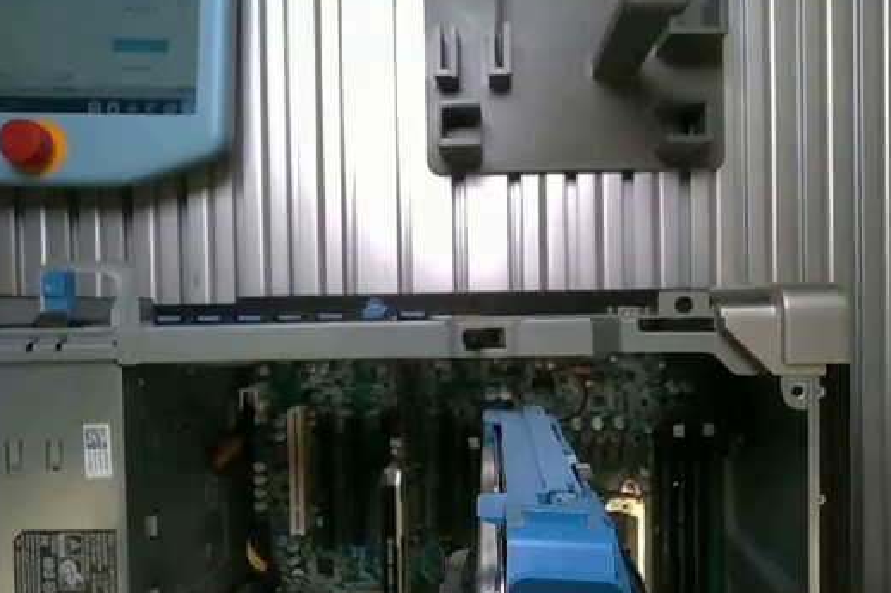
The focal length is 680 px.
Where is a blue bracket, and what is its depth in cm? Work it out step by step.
Position in the image: (566, 566)
Opposite edges: (506, 573), (622, 558)
Size in the image = √((622 - 506)² + (573 - 558)²) = 117 px
Real size ≈ 1.8 cm
Depth = focal length × real size / size in the image = 680 × 1.8 / 117 = 10.5 cm
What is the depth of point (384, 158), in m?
0.478
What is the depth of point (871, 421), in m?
0.477
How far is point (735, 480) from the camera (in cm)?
44.8
